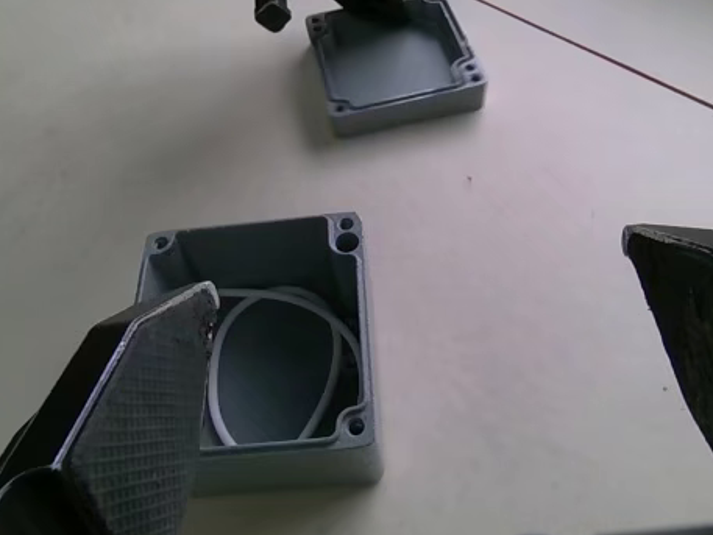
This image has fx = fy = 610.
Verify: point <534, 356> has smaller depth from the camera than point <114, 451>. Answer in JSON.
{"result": false}
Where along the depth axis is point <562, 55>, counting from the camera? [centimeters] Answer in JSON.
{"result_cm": 30.1}
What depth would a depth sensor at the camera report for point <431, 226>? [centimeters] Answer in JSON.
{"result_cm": 26.1}
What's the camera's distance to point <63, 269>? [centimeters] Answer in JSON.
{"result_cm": 27.6}
